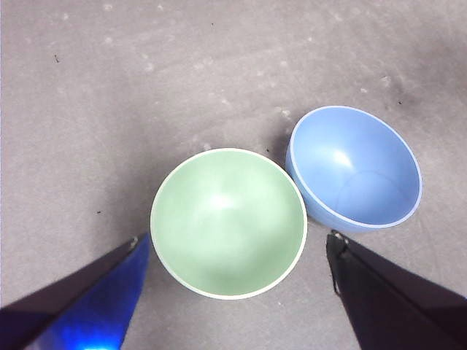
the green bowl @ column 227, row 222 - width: 15.0 centimetres
